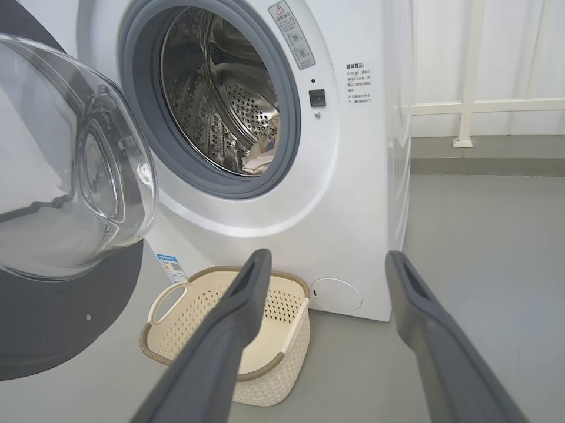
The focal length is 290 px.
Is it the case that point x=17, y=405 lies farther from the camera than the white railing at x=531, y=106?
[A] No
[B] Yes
A
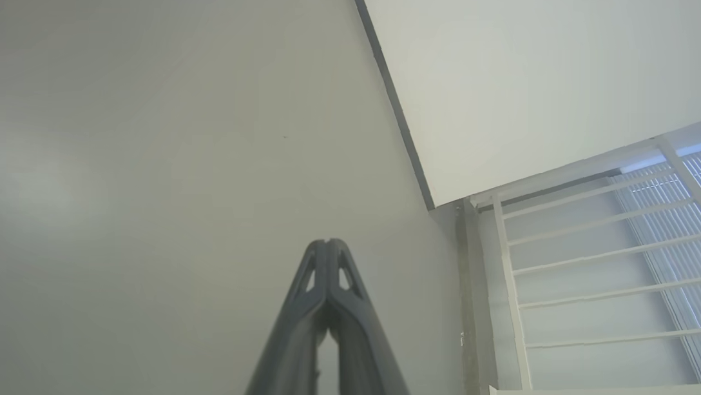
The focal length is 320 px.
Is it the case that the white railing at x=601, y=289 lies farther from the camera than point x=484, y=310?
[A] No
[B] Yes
A
